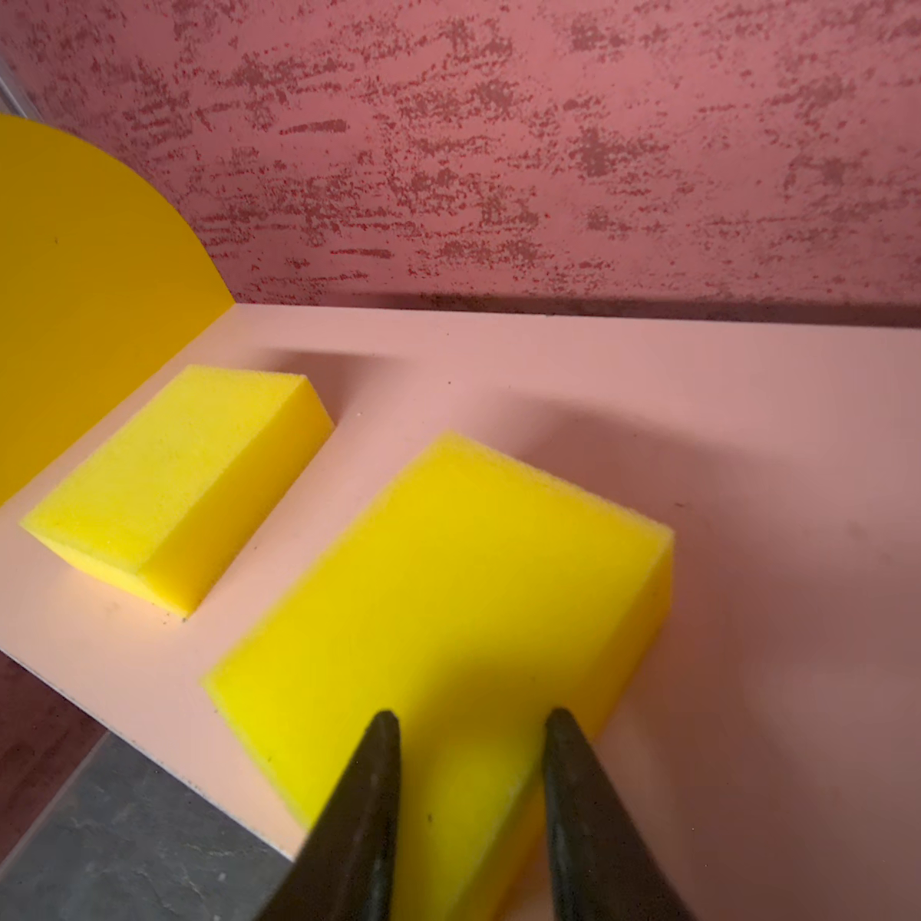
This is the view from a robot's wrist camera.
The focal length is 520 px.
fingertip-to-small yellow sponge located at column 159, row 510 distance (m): 0.127
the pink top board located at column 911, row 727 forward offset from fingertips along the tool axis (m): 0.007
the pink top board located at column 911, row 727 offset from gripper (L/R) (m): right by 0.092
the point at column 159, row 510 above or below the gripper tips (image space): above
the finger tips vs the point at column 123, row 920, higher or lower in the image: higher
